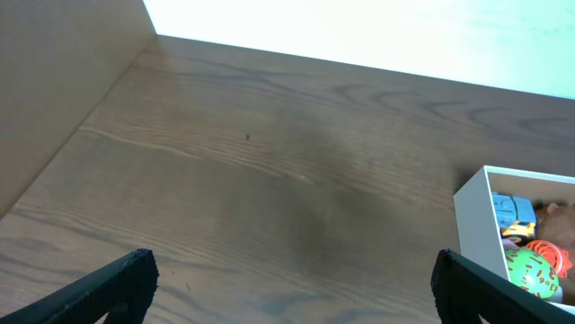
Lining the jaws up with the green numbered ball requires a translation of 29.7 centimetres right and 20.2 centimetres down.
